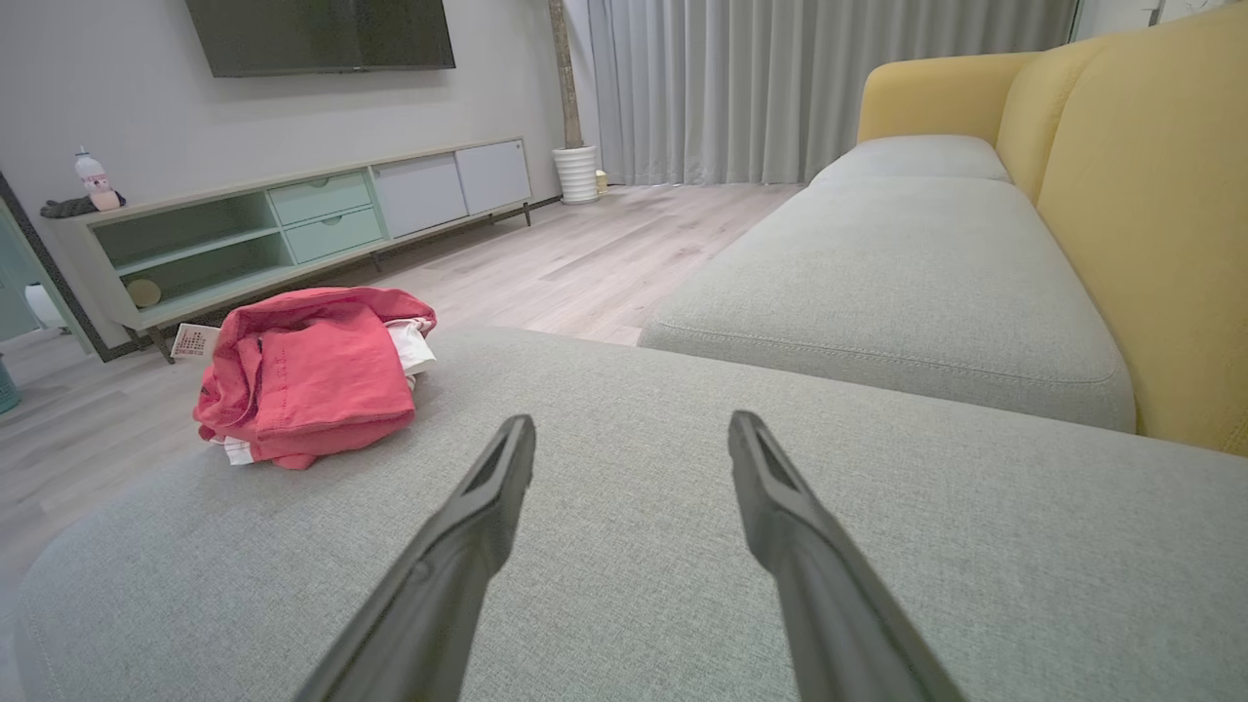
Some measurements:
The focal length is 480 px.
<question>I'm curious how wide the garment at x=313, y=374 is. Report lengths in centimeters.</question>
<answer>15.3 cm.</answer>
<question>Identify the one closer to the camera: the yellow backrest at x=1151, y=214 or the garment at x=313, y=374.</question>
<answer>The garment.</answer>
